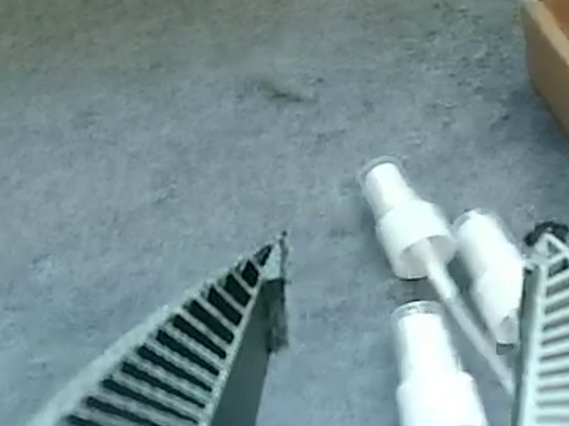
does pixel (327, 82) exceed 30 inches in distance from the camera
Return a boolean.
False
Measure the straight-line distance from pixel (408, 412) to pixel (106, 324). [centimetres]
12.1 centimetres
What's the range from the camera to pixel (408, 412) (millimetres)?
207 millimetres
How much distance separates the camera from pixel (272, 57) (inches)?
12.9 inches
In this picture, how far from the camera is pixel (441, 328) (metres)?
0.223 metres
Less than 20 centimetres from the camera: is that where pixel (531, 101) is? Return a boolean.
False
